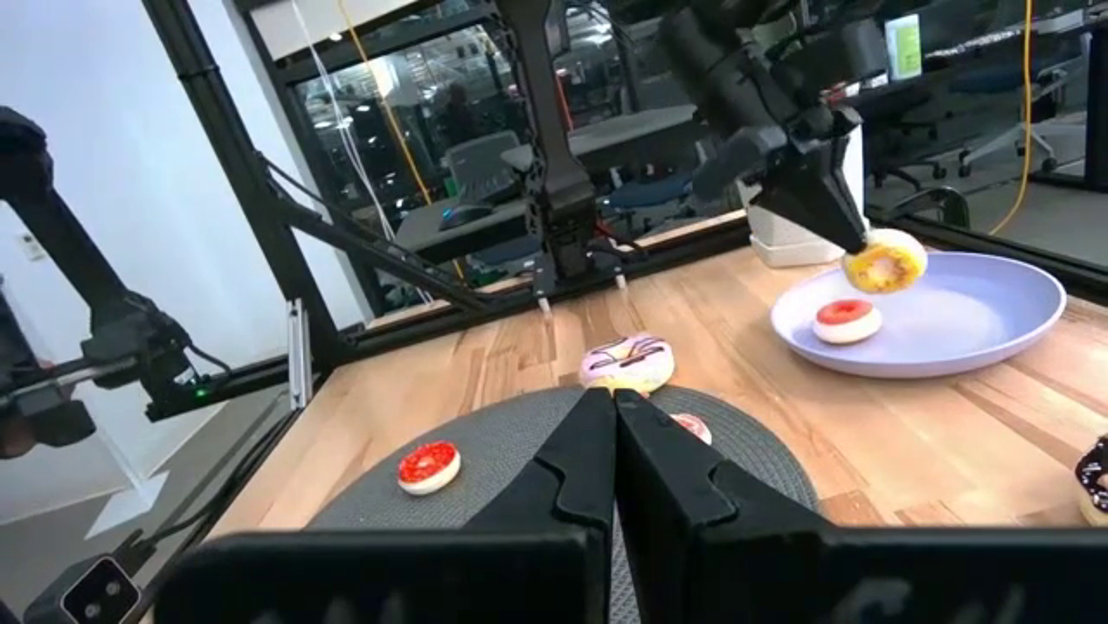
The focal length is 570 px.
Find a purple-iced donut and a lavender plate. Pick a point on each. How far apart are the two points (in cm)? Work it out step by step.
Purple-iced donut: at (632, 364), depth ~ 47.0 cm
Lavender plate: at (982, 304), depth ~ 43.8 cm
Difference across the image ~ 27.5 cm
Depth difference = 47.0 - 43.8 = 3.2 cm
Distance = sqrt(difference across the image**2 + depth difference**2) = sqrt(27.5**2 + 3.2**2) = 27.7 cm
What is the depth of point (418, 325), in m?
0.796
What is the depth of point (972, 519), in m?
0.276
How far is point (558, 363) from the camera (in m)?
0.583
